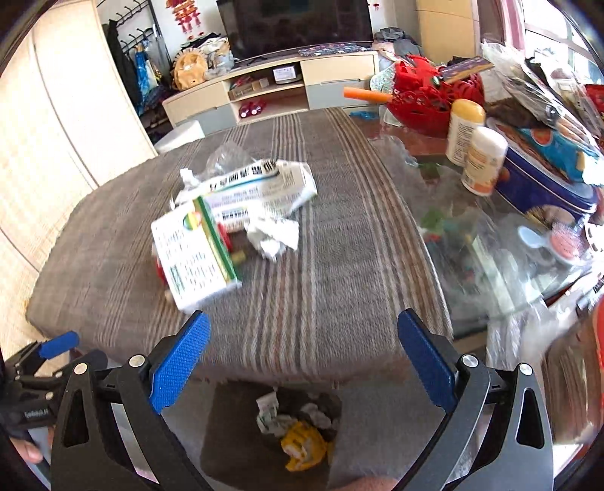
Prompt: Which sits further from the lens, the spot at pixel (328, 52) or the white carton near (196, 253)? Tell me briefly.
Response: The spot at pixel (328, 52), by depth.

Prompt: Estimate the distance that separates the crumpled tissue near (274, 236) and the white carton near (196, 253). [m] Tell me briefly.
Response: Best guess: 0.079 m.

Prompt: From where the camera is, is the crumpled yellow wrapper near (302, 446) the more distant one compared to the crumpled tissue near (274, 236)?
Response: yep

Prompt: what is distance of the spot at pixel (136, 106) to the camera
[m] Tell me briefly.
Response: I'd estimate 1.380 m.

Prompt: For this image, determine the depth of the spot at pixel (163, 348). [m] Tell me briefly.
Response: It's roughly 0.073 m from the lens.

